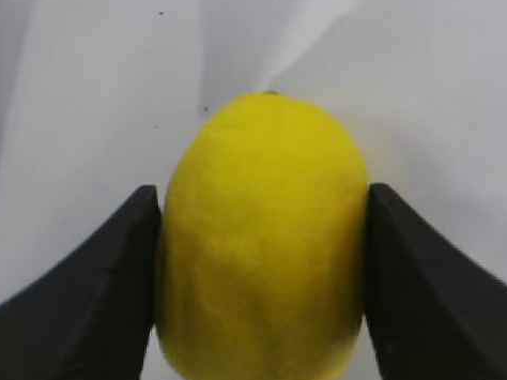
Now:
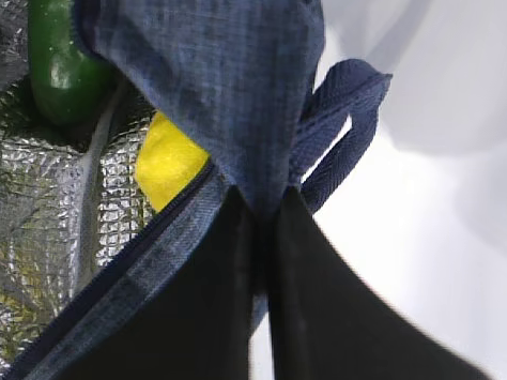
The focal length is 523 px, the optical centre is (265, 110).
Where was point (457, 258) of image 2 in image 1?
out of view
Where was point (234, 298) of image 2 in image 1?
on the gripper
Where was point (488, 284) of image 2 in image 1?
out of view
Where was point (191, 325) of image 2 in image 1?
on the gripper
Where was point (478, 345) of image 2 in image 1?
out of view
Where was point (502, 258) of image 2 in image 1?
out of view
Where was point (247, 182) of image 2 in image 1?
moved
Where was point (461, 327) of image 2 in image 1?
out of view
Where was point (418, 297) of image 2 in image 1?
out of view
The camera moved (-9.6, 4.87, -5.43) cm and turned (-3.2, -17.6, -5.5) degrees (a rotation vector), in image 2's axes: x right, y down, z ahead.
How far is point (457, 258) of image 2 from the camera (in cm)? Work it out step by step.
Match in image 1: out of view, so can't triangulate
Estimated depth ≈ 23.5 cm
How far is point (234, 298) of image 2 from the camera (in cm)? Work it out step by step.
Match in image 1: it moves with the camera, so can't triangulate
Estimated depth ≈ 7.5 cm
